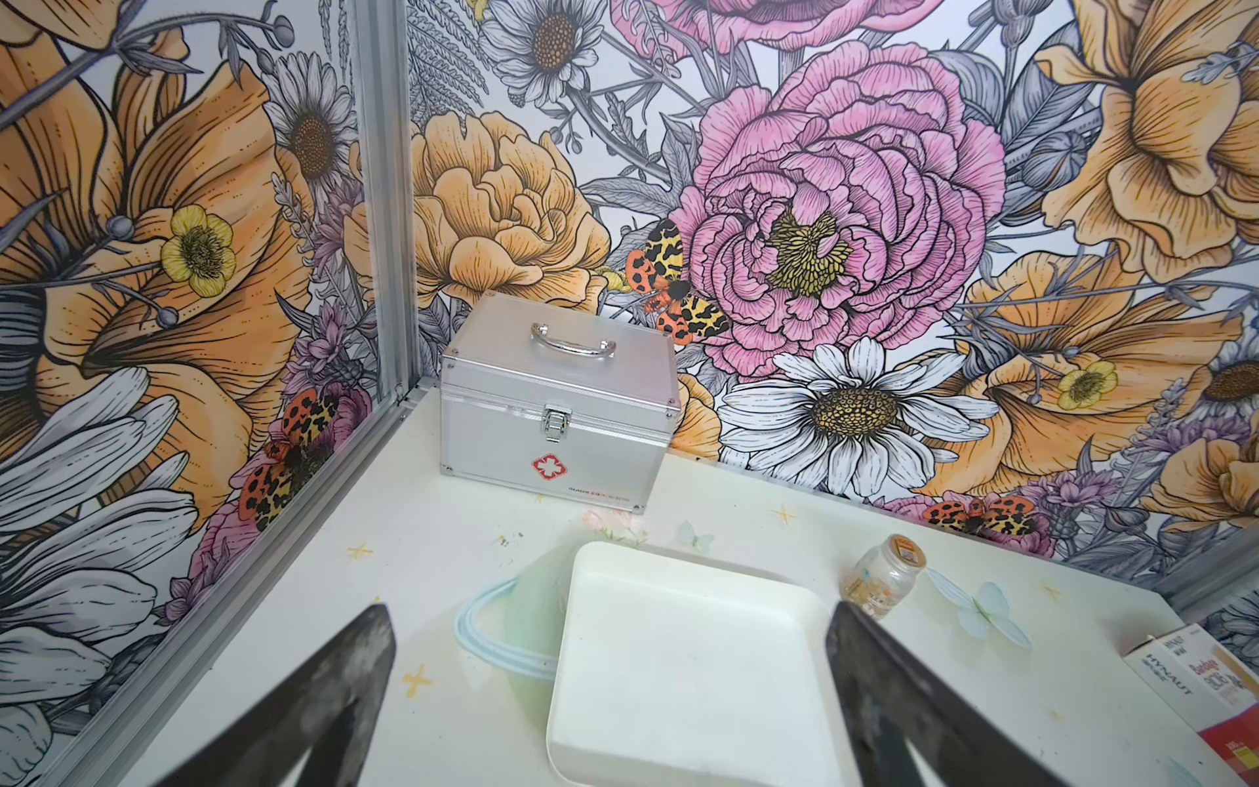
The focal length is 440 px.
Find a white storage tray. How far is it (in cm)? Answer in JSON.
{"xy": [692, 679], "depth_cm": 41.5}
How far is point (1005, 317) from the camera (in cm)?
50.9
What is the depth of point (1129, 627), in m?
0.589
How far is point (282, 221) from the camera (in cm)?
40.1
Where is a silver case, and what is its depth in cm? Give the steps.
Pixel: (513, 381)
Opposite edges: (441, 376), (675, 426)
Apparent span = √((675 - 441)² + (426 - 376)²) = 239 px
Physical span ≈ 24.8 cm
Depth = focal length × physical span / apparent span = 440 × 24.8 / 239 = 45.7 cm
